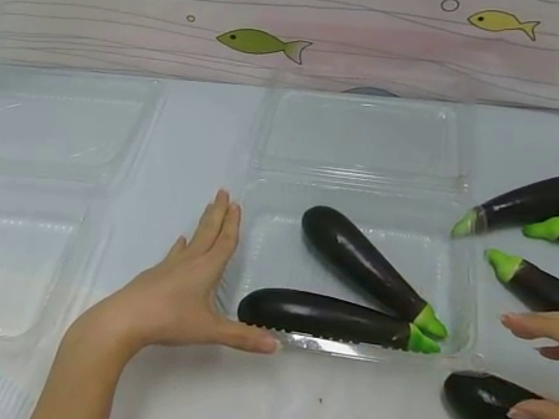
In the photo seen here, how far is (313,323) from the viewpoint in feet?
1.57

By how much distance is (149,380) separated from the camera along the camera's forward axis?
0.49 m

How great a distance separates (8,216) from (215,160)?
0.21 metres

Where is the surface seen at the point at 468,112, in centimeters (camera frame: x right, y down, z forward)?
(20.8, -11.9, 63.1)

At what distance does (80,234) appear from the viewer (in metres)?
0.57

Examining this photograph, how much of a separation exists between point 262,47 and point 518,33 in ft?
0.88

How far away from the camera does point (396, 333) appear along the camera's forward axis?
1.579 ft

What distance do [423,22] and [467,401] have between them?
385mm

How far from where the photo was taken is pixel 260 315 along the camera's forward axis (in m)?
0.48

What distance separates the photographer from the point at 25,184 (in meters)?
0.59

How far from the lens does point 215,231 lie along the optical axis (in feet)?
1.59

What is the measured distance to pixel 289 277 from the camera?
1.720 ft

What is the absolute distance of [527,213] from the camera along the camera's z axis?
1.799 ft

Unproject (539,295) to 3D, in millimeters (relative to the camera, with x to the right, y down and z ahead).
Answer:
(221, 80, 511)

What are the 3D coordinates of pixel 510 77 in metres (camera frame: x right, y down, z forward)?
(0.247, -0.156, 0.607)
